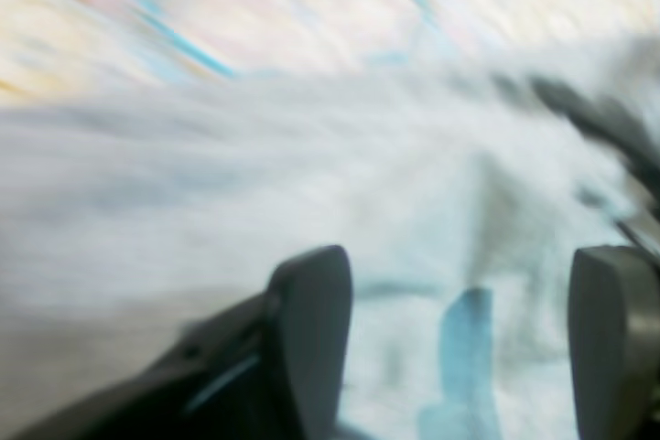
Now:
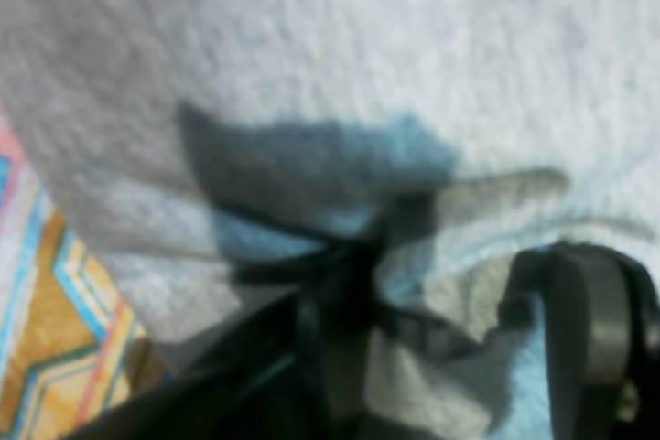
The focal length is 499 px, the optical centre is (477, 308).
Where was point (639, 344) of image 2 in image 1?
on the gripper
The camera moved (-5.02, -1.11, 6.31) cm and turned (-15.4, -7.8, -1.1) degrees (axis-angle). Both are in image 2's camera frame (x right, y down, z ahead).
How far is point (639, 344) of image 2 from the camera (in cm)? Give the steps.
Same point in image 1: it moves with the camera, so can't triangulate
Depth by eye ≈ 8.2 cm
